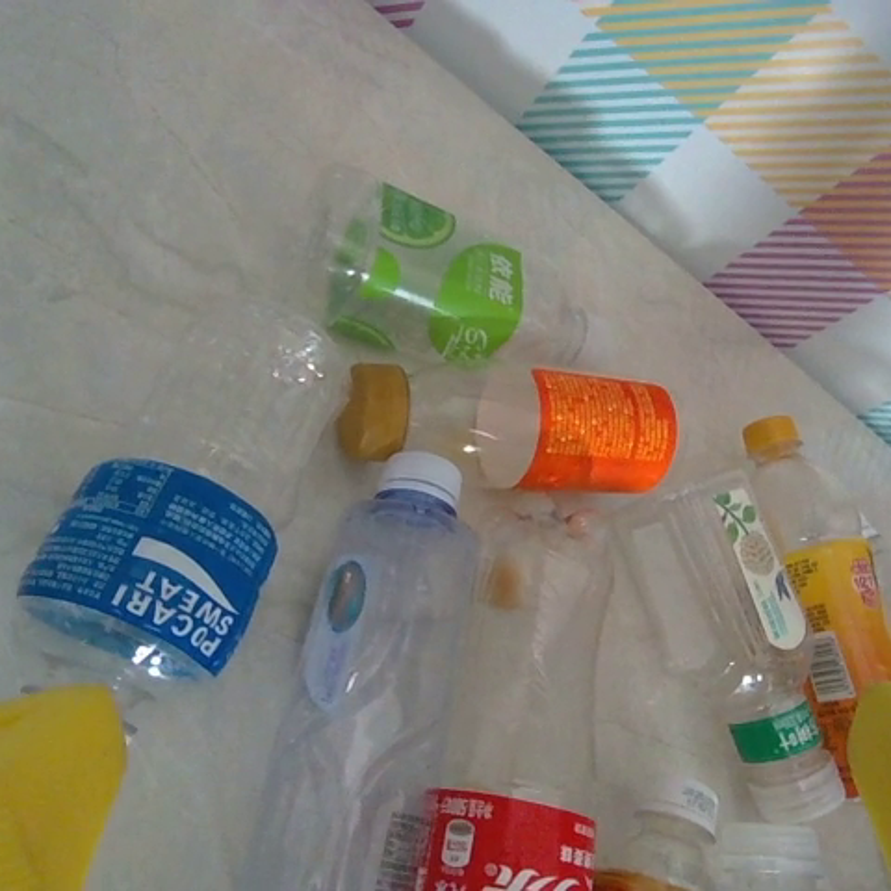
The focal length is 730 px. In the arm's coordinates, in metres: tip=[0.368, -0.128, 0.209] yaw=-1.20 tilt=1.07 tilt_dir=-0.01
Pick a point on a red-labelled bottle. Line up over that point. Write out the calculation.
Red-labelled bottle: at (518, 845)
Going straight down, the gripper lands at: (153, 794)
Error right in the picture: about 0.098 m
Error up in the picture: about -0.015 m
Picture right, in the arm's axes = (cos(yaw), sin(yaw)) = (cos(-1.20), sin(-1.20)) = (0.362, -0.932)
Picture up, in the arm's axes = (-sin(yaw), cos(yaw)) = (0.932, 0.362)
Move = error right * picture right + error up * picture up = 0.098 * (0.362, -0.932) + (-0.015) * (0.932, 0.362) = (0.021, -0.097) m
New position = tip + move = (0.368, -0.128) + (0.021, -0.097) = (0.389, -0.225) m
Distance to move = sqrt(0.021^2 + (-0.097)^2) = 0.099 m
Lined up before the move (within 0.02 m)? 0.099 >= 0.02, so no
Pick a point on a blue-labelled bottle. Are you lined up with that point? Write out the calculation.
Blue-labelled bottle: at (147, 567)
Going straight down, the gripper lands at: (153, 794)
Error right in the picture: about -0.027 m
Error up in the picture: about 0.050 m
Picture right, in the arm's axes = (cos(yaw), sin(yaw)) = (cos(-1.20), sin(-1.20)) = (0.362, -0.932)
Picture up, in the arm's axes = (-sin(yaw), cos(yaw)) = (0.932, 0.362)
Move = error right * picture right + error up * picture up = -0.027 * (0.362, -0.932) + 0.050 * (0.932, 0.362) = (0.037, 0.043) m
New position = tip + move = (0.368, -0.128) + (0.037, 0.043) = (0.405, -0.085) m
Distance to move = sqrt(0.037^2 + 0.043^2) = 0.057 m
Lined up (within 0.02 m)? 0.057 >= 0.02, so no
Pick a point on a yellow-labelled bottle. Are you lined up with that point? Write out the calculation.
Yellow-labelled bottle: at (834, 594)
Going straight down, the gripper lands at: (153, 794)
Error right in the picture: about 0.302 m
Error up in the picture: about 0.097 m
Picture right, in the arm's axes = (cos(yaw), sin(yaw)) = (cos(-1.20), sin(-1.20)) = (0.362, -0.932)
Picture up, in the arm's axes = (-sin(yaw), cos(yaw)) = (0.932, 0.362)
Move = error right * picture right + error up * picture up = 0.302 * (0.362, -0.932) + 0.097 * (0.932, 0.362) = (0.200, -0.246) m
New position = tip + move = (0.368, -0.128) + (0.200, -0.246) = (0.568, -0.374) m
Distance to move = sqrt(0.200^2 + (-0.246)^2) = 0.317 m
Lined up (within 0.02 m)? 0.317 >= 0.02, so no
